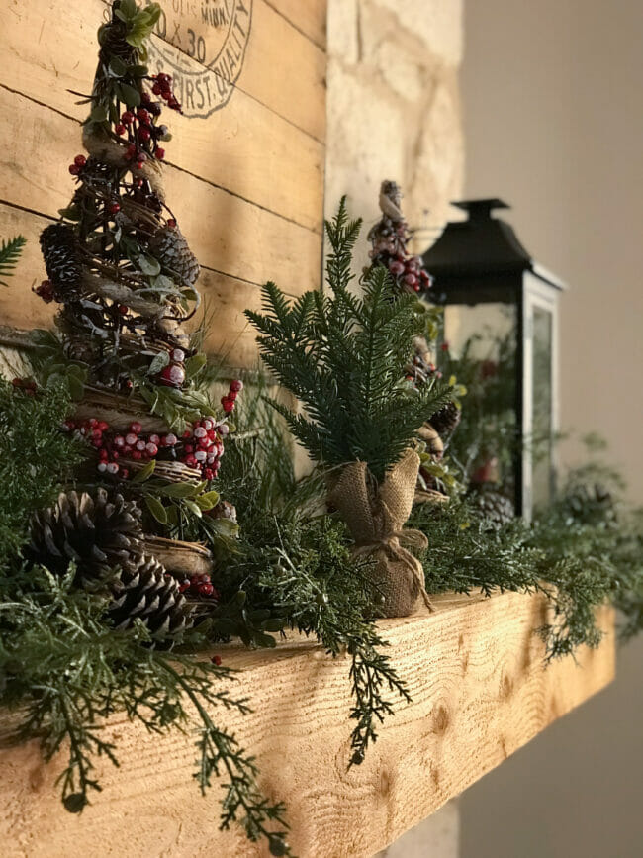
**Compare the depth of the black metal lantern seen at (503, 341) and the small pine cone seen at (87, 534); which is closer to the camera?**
The small pine cone is nearer.

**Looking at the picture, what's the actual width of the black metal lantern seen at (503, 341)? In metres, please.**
I'd put it at 0.133 m.

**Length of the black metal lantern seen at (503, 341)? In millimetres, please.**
Best guess, 384 mm.

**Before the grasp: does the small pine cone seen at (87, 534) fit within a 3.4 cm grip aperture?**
no

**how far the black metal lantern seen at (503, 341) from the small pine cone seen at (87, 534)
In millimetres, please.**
Estimated: 981 mm.

